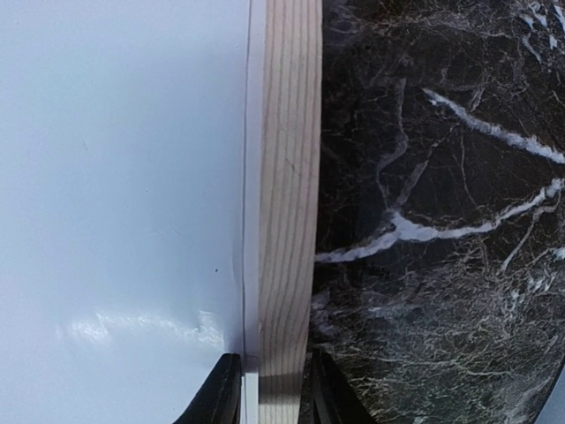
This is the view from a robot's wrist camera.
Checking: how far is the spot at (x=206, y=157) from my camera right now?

The depth is 8 centimeters.

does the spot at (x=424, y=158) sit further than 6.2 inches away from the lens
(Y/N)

N

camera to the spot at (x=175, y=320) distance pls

9 centimeters from the camera.

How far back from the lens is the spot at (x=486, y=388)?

It's 11 centimeters away.

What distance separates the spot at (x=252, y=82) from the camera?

Depth: 8 centimeters.

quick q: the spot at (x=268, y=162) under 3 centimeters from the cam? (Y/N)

N

